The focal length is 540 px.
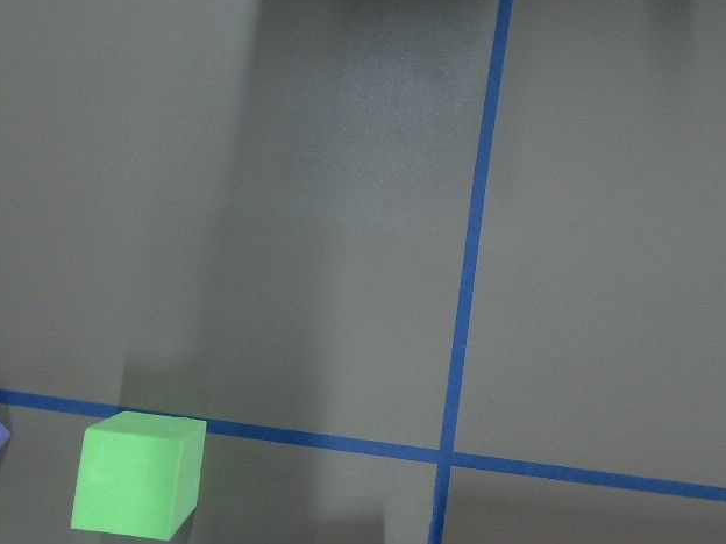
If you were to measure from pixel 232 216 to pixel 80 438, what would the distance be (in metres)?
0.19

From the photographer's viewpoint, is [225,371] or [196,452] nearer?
[196,452]

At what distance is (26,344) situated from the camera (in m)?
0.39

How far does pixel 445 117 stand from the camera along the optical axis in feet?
1.34

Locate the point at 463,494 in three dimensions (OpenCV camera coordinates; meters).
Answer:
(0.073, 0.162, 0.391)

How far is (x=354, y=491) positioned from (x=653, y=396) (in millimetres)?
232

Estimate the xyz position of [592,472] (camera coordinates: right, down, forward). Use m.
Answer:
(0.169, 0.148, 0.394)

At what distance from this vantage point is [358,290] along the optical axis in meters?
0.40

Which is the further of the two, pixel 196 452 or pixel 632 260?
pixel 632 260

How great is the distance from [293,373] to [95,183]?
0.671 feet

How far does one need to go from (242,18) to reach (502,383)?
13.33 inches

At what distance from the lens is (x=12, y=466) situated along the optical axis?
385 millimetres

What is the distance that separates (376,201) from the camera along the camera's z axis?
15.87 inches

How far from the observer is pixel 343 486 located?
0.39 meters

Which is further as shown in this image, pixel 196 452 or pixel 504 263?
pixel 504 263

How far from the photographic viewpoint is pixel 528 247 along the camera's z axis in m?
0.40

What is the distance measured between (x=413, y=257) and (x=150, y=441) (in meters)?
0.22

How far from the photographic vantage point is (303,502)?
38.8 cm

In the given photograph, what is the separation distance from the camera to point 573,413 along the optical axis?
0.40 meters

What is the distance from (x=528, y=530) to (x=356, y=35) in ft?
1.28

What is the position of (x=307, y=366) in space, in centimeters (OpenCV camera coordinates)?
(-4.1, 7.0, 39.5)
